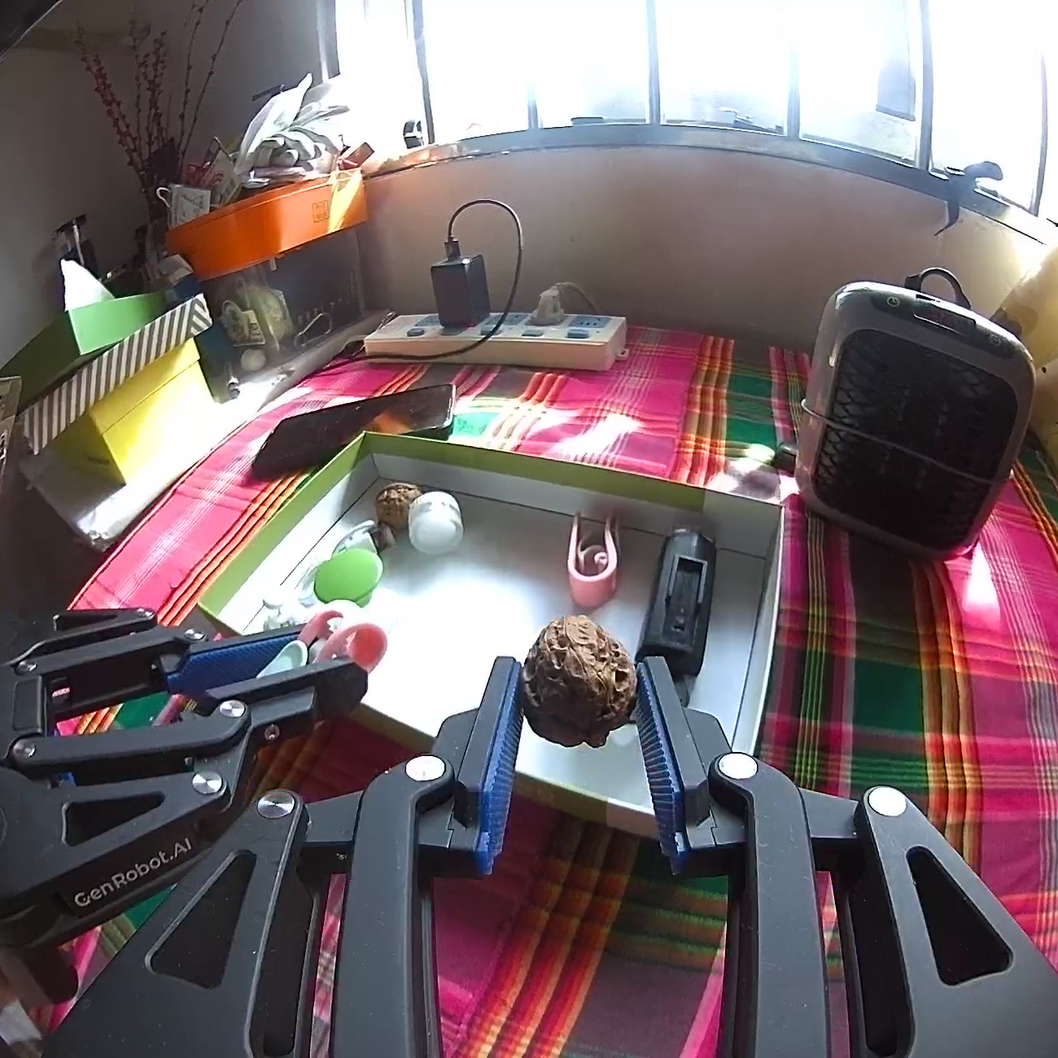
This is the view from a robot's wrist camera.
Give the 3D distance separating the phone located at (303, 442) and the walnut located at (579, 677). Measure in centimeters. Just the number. 32.2
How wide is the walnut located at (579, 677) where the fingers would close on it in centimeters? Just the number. 2.5
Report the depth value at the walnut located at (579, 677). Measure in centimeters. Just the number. 10.2
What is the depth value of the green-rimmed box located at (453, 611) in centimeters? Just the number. 22.4
